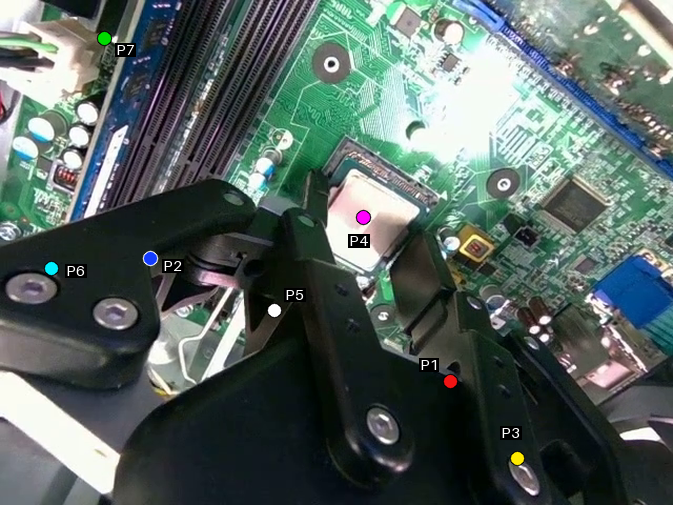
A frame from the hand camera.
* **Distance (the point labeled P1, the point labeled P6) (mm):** 81
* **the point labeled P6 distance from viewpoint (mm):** 67
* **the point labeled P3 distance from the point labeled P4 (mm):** 97
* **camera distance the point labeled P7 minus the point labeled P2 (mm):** 42
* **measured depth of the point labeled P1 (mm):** 92
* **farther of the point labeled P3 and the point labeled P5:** point labeled P5
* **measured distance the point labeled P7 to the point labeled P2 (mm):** 83
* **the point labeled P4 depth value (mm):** 154
